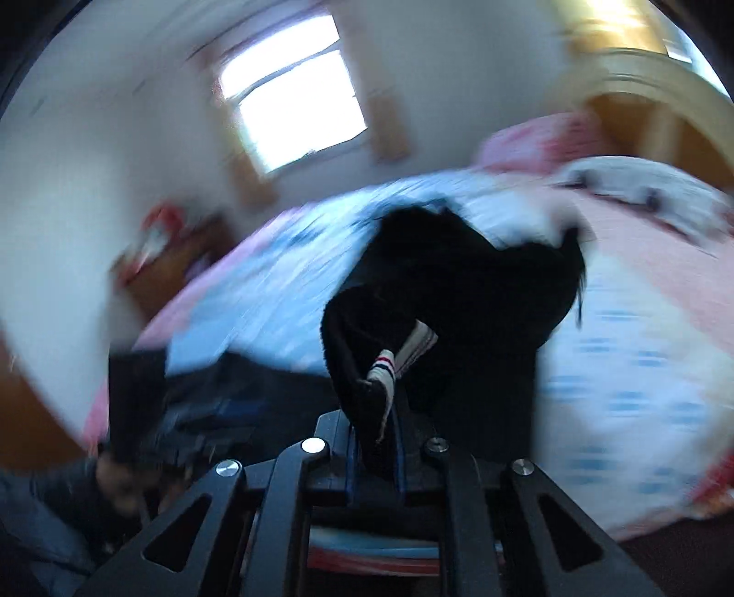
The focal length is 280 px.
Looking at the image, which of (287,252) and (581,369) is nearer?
(581,369)

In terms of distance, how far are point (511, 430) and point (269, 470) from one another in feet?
0.588

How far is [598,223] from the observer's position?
0.414 metres

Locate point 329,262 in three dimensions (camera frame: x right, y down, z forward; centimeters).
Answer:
(-9.8, -12.4, 65.4)

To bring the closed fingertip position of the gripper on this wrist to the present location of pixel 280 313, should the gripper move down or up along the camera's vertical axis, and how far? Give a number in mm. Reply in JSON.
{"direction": "up", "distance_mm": 41}

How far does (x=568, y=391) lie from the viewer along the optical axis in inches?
6.91

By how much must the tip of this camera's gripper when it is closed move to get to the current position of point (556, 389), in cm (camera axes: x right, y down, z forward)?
(14.8, 2.2, 5.5)

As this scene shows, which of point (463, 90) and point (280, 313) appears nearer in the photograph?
point (280, 313)

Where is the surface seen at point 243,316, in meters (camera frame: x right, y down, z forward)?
(-0.275, 0.001, 0.568)

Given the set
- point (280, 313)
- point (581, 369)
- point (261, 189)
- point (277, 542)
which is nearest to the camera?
point (277, 542)

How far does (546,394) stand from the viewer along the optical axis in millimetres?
187

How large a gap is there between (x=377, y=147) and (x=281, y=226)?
3.706ft

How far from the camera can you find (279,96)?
5.874ft

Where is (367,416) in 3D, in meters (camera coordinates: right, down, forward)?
(-0.001, 0.032, 0.086)

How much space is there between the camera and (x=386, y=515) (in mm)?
174

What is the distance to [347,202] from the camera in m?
1.271

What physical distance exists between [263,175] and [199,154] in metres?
0.802

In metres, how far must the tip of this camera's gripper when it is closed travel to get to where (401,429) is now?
0.044

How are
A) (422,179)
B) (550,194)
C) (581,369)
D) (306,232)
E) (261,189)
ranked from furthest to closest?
(261,189) > (422,179) > (306,232) > (550,194) > (581,369)

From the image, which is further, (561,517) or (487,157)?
(487,157)

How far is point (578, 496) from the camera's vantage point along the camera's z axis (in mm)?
113

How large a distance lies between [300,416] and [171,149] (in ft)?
10.271

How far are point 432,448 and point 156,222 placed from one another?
9.067 ft

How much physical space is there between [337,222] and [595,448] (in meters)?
0.966

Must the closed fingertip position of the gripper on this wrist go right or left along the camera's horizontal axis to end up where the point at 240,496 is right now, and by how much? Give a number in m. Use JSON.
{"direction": "left", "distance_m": 0.037}

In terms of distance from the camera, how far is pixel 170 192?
2196mm

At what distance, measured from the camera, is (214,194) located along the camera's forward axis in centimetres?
224.0
